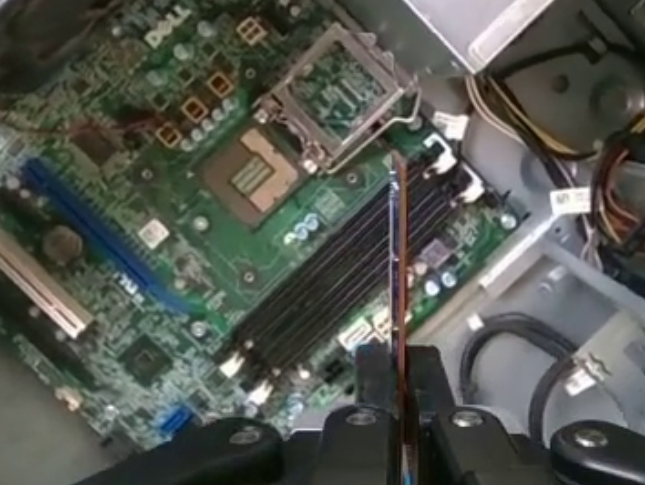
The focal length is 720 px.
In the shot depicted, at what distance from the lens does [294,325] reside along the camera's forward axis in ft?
1.253

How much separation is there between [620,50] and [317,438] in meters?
0.318

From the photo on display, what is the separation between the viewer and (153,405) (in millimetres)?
397

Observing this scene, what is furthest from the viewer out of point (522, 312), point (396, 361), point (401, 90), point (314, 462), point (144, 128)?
point (522, 312)

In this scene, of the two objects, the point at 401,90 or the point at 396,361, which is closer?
the point at 396,361

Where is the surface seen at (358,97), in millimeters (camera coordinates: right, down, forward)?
(18, -74, 361)

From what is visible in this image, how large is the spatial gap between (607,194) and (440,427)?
0.258 meters

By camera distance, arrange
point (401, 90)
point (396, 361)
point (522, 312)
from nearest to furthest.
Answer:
point (396, 361) < point (401, 90) < point (522, 312)

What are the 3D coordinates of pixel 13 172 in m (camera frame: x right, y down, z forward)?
(-0.158, -0.036, 0.371)

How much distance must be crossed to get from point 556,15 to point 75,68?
0.818 feet

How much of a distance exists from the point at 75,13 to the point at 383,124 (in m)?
0.153

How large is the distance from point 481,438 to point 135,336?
302 mm

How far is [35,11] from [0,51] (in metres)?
0.020

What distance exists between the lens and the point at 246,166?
14.54 inches

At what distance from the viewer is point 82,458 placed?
0.381 m

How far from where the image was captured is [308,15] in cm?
35.4

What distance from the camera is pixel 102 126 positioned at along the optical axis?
0.365 m

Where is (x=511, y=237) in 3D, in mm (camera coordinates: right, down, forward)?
(102, -3, 386)

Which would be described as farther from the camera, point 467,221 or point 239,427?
point 467,221

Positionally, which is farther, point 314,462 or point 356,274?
point 356,274

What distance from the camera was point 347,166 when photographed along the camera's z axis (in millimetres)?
370

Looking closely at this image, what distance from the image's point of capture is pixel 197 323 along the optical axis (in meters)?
0.386

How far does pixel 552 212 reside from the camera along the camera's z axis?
0.383 metres
